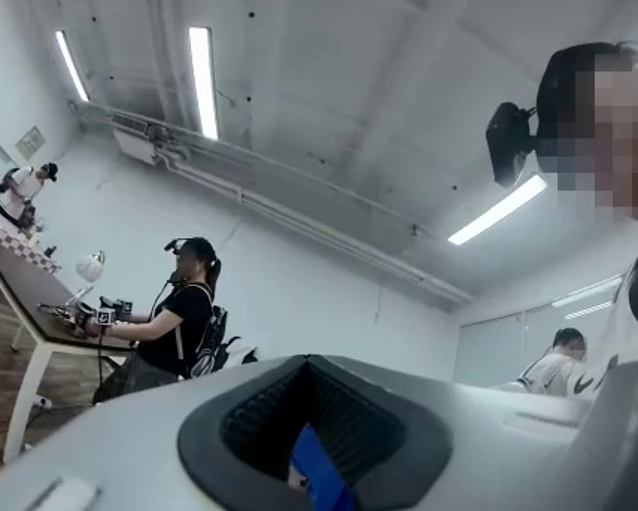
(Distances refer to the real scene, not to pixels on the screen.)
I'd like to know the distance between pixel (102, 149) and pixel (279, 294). Around 4.49 m
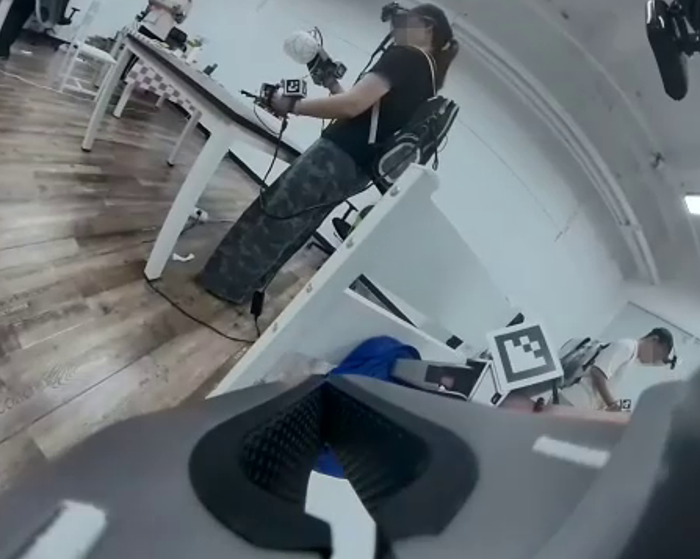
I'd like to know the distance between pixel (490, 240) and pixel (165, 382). Around 3.02 m
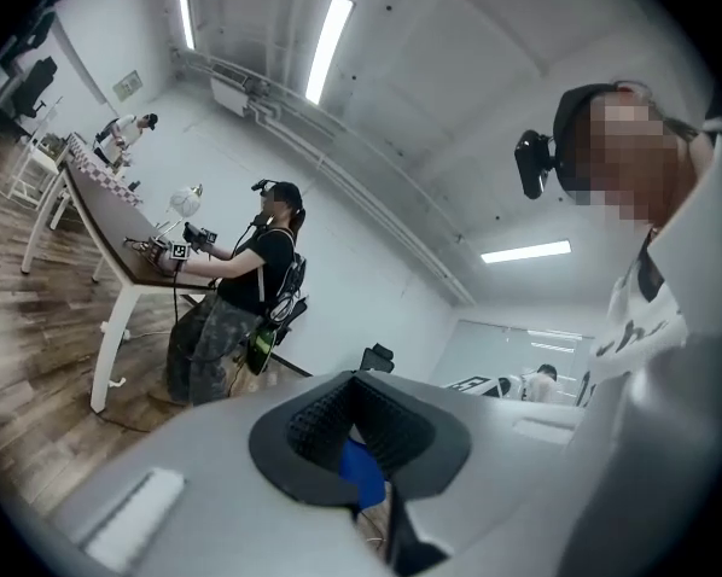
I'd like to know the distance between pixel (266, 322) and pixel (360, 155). Around 3.10 m
